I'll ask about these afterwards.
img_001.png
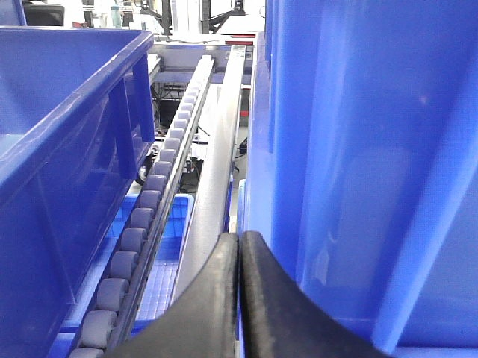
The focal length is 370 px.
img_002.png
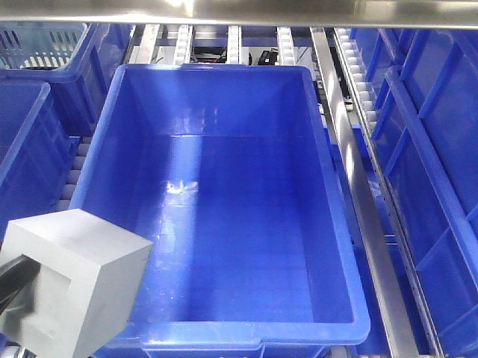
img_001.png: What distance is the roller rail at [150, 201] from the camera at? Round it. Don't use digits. Forty-one centimetres
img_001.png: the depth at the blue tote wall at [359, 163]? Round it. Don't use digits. Thirteen centimetres
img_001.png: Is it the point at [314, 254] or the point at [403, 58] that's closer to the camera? The point at [403, 58]
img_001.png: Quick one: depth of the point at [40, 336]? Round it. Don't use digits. Twenty-nine centimetres
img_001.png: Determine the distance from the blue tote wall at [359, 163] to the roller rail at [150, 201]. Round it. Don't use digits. Thirty-one centimetres
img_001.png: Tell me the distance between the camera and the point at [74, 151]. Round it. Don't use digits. Thirty-two centimetres
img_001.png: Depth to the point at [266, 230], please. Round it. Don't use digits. Sixteen centimetres
